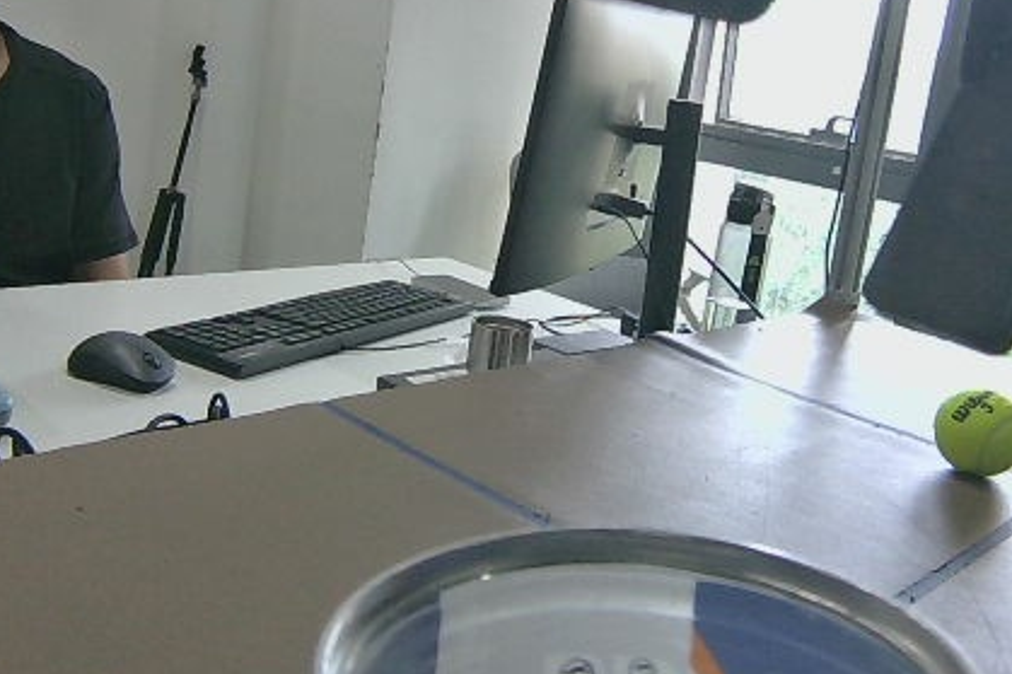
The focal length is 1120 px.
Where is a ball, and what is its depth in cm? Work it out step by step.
Pixel: (981, 431)
Edge pixels: (980, 392), (980, 474)
Span in the image = 474 - 392 = 82 px
Actual span ≈ 6.1 cm
Depth = focal length · actual span / span in the image = 1120 · 6.1 / 82 = 83.3 cm
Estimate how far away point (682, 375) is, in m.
1.01
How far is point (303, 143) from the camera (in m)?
2.59
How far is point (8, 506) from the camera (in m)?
0.58
